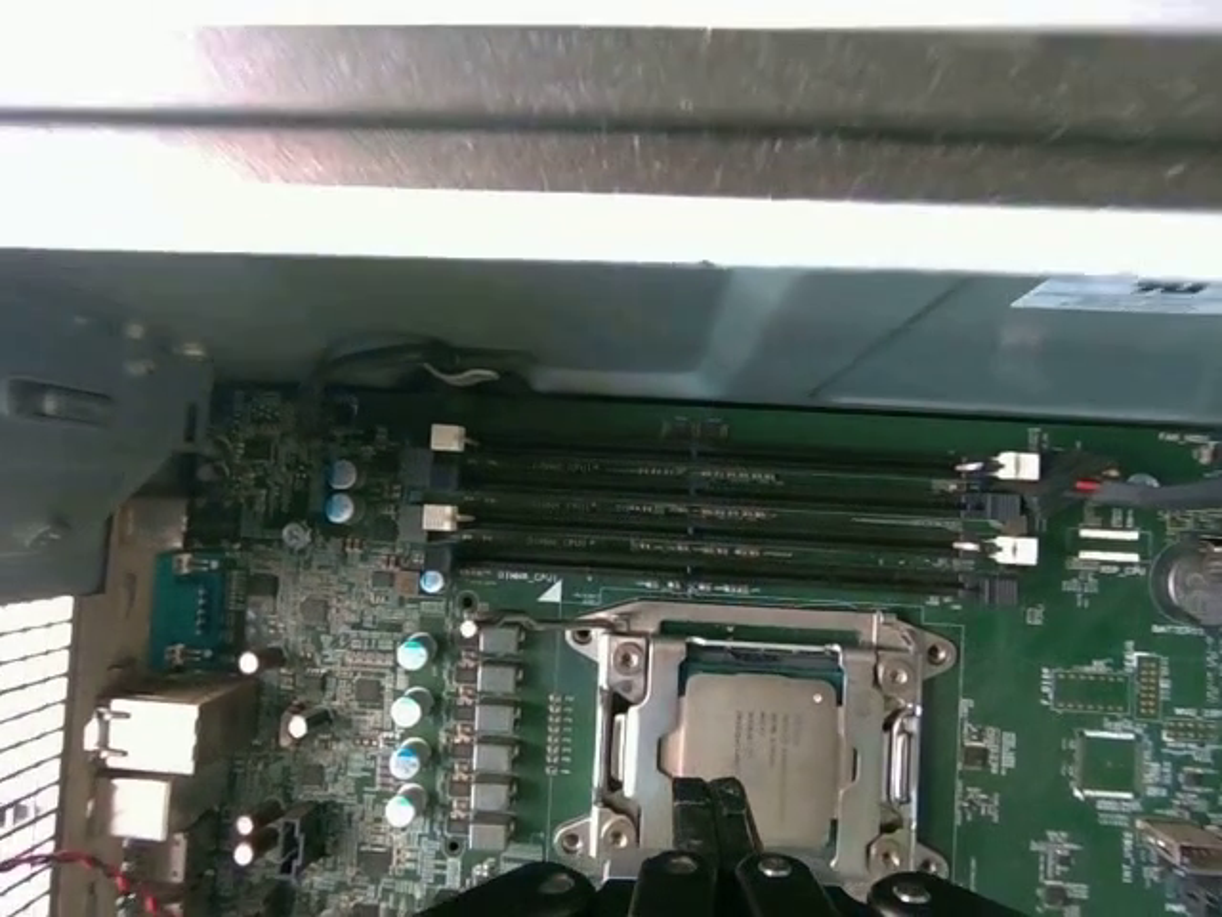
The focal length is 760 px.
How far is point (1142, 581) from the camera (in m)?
0.198
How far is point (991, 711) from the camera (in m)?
0.198
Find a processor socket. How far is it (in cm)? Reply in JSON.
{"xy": [795, 702], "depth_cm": 19.3}
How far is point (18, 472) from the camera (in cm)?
13.1
